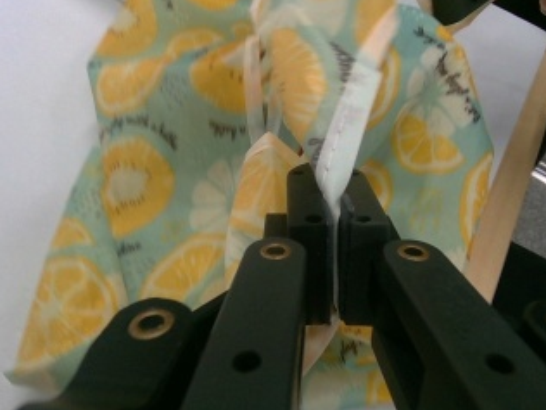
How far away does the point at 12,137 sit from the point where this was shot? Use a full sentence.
The point at 12,137 sits 22.8 cm from the camera.
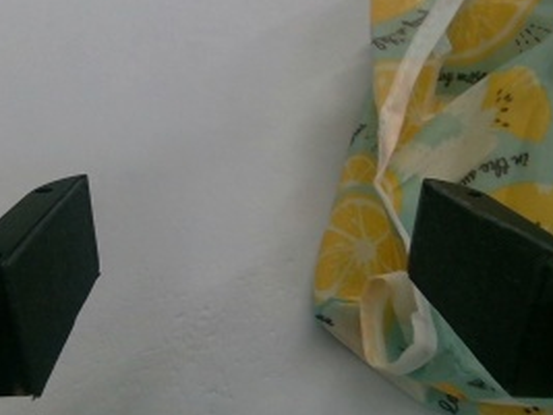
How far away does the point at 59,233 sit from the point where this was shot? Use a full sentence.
The point at 59,233 sits 8.5 cm from the camera.
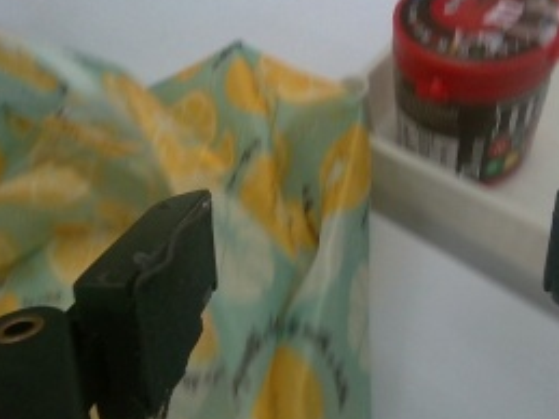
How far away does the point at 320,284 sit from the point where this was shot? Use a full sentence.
The point at 320,284 sits 15.9 cm from the camera.
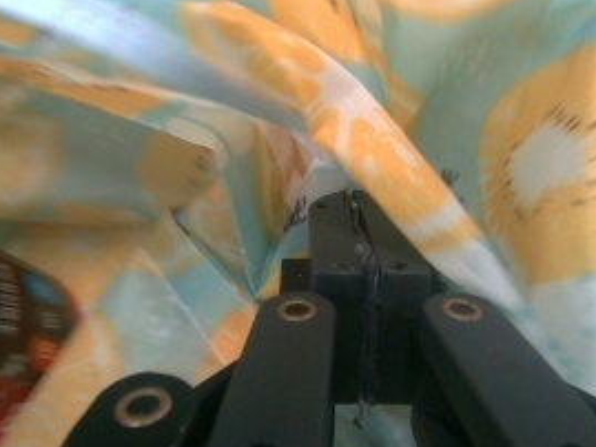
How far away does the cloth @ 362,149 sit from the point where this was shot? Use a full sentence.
The cloth @ 362,149 sits 8.6 cm from the camera.
